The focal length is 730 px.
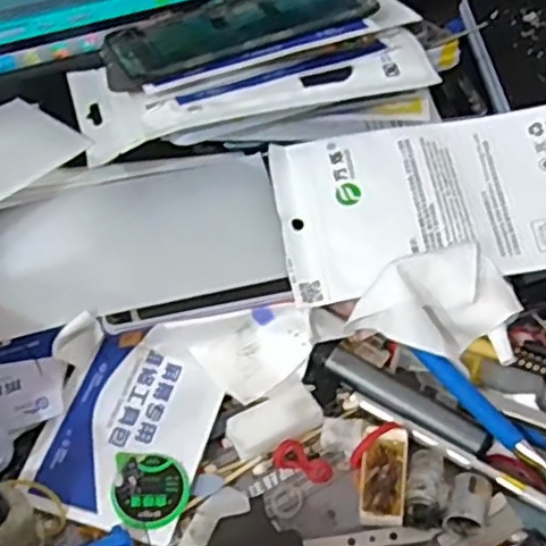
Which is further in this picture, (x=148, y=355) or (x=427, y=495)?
(x=148, y=355)

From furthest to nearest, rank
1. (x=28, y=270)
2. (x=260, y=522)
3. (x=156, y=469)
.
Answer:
1. (x=28, y=270)
2. (x=156, y=469)
3. (x=260, y=522)

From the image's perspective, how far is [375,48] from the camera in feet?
1.449

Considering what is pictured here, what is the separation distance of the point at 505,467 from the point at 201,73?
0.271 meters

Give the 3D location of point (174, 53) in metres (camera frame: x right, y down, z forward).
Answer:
(-0.057, -0.126, 0.439)

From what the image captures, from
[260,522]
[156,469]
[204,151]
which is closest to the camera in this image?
[260,522]

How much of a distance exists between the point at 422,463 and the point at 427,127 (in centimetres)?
19.8

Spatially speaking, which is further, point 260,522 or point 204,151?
point 204,151

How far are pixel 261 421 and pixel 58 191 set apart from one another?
17.7cm

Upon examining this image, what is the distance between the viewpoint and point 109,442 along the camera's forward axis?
0.373m

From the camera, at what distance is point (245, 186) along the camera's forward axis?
0.429 metres

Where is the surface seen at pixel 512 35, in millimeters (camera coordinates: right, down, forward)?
(172, -169, 536)

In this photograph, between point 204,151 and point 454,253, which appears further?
point 204,151

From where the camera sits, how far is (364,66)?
43.3 cm

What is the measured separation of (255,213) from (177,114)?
0.226 feet

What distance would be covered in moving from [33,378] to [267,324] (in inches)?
5.06

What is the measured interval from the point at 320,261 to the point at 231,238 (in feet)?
0.170

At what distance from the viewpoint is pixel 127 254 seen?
1.334 feet

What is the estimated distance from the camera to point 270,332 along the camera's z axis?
0.406 meters

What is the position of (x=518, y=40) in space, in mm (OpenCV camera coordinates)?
(175, -164, 532)

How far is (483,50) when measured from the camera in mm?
516

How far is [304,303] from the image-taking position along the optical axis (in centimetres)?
40.3

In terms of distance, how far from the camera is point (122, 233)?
1.353ft
